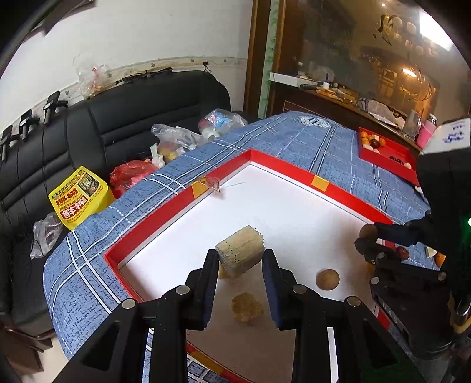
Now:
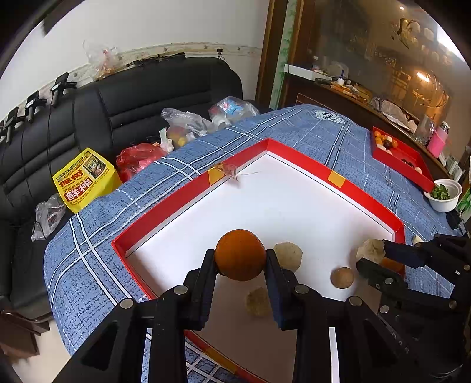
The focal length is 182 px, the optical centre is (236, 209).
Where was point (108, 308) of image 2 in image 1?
[103, 317]
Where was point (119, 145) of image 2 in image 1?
[111, 163]
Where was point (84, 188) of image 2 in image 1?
[79, 206]
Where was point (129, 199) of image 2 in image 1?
[120, 215]
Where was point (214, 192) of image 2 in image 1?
[199, 205]
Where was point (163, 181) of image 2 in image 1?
[151, 196]
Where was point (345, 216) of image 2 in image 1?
[331, 219]
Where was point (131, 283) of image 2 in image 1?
[124, 293]
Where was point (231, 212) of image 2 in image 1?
[215, 223]
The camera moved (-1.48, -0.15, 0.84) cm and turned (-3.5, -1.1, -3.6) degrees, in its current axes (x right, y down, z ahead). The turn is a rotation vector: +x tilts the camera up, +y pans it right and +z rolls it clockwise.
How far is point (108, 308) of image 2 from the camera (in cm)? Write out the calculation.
Same point in image 1: (103, 317)
Lens distortion: too large to triangulate
Estimated depth: about 10.6 cm
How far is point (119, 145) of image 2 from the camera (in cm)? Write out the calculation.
Same point in image 1: (111, 163)
Lens distortion: too large to triangulate
Estimated depth: about 72.3 cm
